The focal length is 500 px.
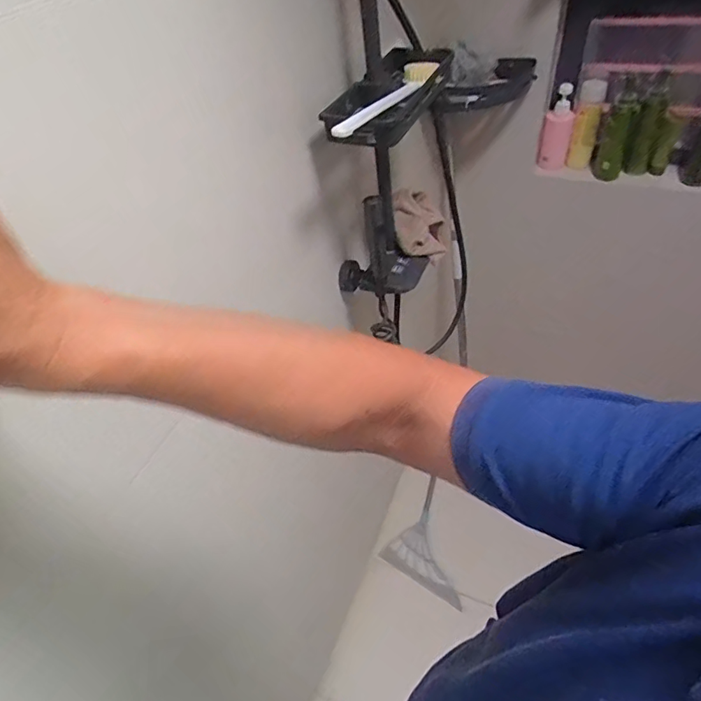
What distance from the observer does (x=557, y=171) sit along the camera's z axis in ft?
4.19

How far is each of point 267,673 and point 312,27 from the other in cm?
145.1

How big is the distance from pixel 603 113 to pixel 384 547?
1.31 m

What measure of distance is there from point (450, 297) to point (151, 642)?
1.22 metres

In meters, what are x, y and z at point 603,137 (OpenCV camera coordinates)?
(0.548, -0.460, 1.089)

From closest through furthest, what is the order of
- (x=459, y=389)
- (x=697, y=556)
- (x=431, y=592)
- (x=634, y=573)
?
(x=697, y=556), (x=634, y=573), (x=459, y=389), (x=431, y=592)

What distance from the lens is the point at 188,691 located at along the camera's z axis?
1.20 meters

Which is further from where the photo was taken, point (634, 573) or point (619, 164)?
point (619, 164)

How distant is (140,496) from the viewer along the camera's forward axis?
125.3 cm

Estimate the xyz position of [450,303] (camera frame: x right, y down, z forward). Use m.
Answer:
(0.311, -0.146, 1.570)

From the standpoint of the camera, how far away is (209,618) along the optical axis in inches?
51.75

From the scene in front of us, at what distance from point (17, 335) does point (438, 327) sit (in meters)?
1.56

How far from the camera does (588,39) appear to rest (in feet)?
3.42

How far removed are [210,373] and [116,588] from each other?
115.8 cm

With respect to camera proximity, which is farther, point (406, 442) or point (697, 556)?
point (406, 442)

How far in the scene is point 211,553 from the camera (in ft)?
4.49

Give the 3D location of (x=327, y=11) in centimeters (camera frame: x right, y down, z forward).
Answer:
(-3.2, -46.8, 69.4)

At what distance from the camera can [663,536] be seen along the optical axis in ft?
0.75

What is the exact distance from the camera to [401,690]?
1.42 metres

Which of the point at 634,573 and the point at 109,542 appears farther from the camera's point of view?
the point at 109,542

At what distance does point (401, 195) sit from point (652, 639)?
0.87 metres

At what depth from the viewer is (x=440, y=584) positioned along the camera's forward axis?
1.52m

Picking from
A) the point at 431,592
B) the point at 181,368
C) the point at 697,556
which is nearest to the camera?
the point at 697,556
